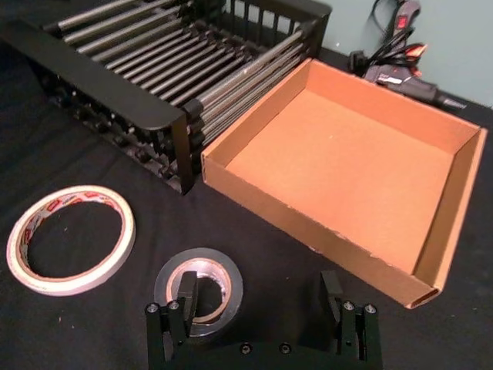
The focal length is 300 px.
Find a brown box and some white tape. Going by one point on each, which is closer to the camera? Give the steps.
Brown box: at (358, 169), depth ≈ 30.7 cm
White tape: at (69, 285), depth ≈ 21.1 cm
Comparison: 21.1 < 30.7
Closer: white tape
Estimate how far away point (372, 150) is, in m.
0.325
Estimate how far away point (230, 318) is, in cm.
19.7
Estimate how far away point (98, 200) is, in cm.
26.7
